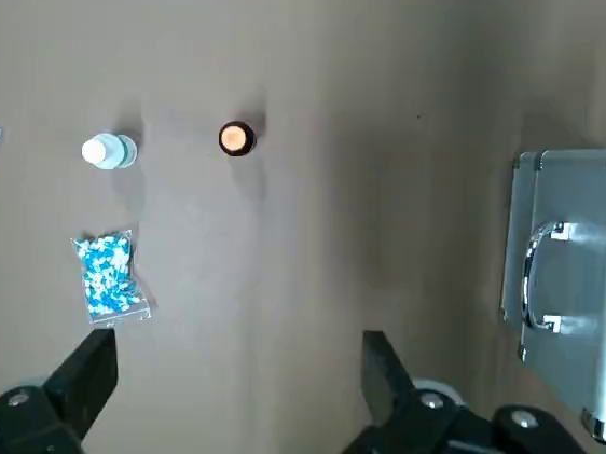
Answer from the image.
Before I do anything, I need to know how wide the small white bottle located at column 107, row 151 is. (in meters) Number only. 0.045
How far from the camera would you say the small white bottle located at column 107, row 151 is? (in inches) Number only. 20.2
